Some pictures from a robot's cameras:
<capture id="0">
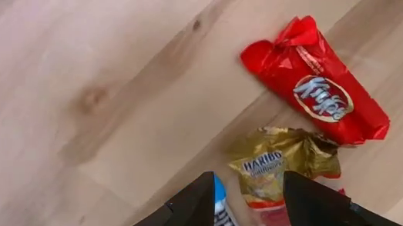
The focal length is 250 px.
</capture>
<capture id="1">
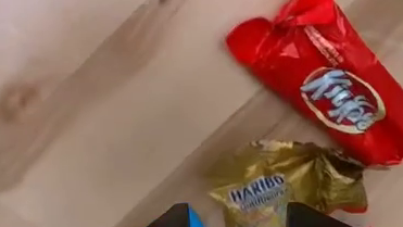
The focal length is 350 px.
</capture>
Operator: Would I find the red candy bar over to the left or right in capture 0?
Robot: right
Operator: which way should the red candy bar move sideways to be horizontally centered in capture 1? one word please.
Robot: left
